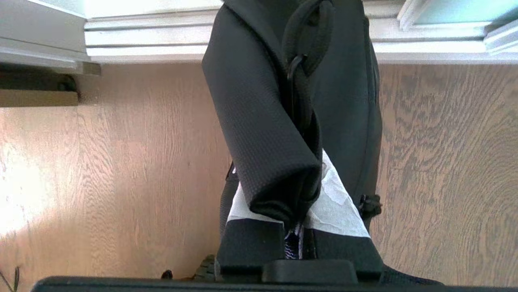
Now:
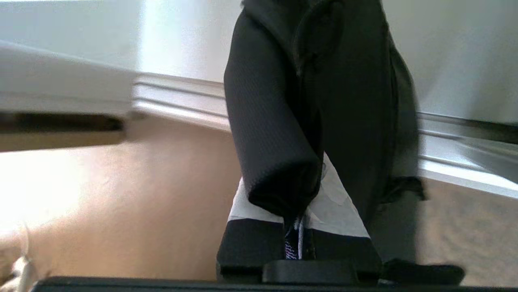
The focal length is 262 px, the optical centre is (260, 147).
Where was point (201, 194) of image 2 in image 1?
[172, 138]
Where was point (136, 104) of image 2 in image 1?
[89, 53]
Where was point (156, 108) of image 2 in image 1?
[112, 54]
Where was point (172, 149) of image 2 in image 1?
[136, 98]
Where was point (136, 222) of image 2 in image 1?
[108, 186]
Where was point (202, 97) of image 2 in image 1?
[160, 31]
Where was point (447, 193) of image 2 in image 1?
[397, 82]
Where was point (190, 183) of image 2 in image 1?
[159, 129]
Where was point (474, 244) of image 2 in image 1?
[423, 123]
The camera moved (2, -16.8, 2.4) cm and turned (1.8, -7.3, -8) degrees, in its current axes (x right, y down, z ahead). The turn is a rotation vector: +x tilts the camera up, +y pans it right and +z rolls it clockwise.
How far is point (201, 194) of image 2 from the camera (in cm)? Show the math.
Same point in image 1: (172, 138)
Lens distortion: small
Without the rotation = (172, 138) rotated by (-1.8, 7.3, 8) degrees = (209, 137)
Shift in y = 137 − 194 = -57 px
Pixels from centre = 137 − 147 = -10 px
Depth = (focal length × move down − pixels from centre × move ahead) / shift = (262 × (-16.8) − (-10) × 2.4) / (-57) = (-4401.6 − (-24)) / (-57) = -4377.6 / (-57) = 76.8 cm
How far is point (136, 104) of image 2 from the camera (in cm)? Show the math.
Same point in image 1: (89, 53)
Lens distortion: small
Without the rotation = (89, 53) rotated by (-1.8, 7.3, 8) degrees = (147, 49)
Shift in y = 49 − 104 = -55 px
Pixels from centre = 49 − 147 = -98 px
Depth = (focal length × move down − pixels from centre × move ahead) / shift = (262 × (-16.8) − (-98) × 2.4) / (-55) = (-4401.6 − (-235.2)) / (-55) = -4166.4 / (-55) = 75.8 cm
